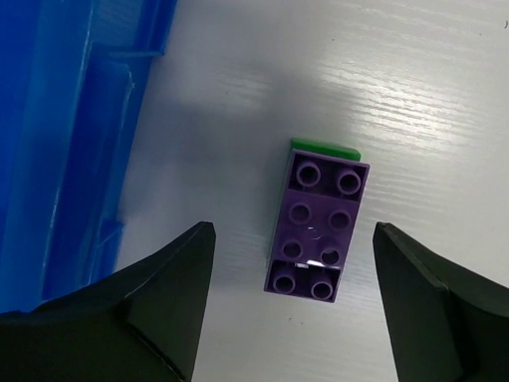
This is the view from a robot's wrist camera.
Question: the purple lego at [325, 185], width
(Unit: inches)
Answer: Maybe 1.2in.

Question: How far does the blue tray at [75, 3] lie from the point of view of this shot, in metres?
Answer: 0.086m.

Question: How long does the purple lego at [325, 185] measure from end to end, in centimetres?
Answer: That's around 6.1cm.

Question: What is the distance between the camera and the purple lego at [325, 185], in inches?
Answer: Somewhere near 6.1in.

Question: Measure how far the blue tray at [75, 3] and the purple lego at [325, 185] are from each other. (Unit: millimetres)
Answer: The distance is about 101mm.

